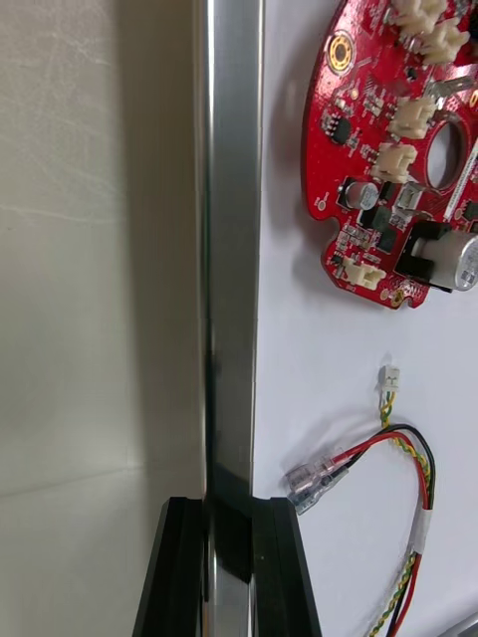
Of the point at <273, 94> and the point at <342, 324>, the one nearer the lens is the point at <273, 94>.
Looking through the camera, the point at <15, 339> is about 0.09 meters away.
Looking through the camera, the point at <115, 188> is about 0.09 meters away.
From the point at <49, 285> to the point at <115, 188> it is 0.03 meters.
